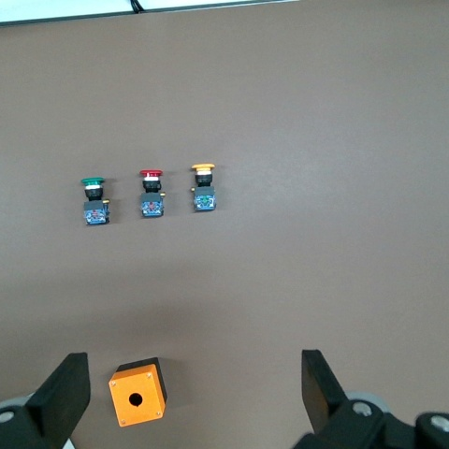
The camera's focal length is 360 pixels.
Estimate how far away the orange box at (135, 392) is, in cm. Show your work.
Real span ≈ 8.3 cm
Edge pixels: (112, 398), (163, 386)
Apparent span = √((163 - 112)² + (398 - 386)²) = 52 px
Distance = focal length × real span / apparent span = 360 × 8.3 / 52 = 57.5 cm
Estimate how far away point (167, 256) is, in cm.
63.5
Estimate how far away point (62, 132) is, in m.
0.623
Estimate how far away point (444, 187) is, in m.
0.634
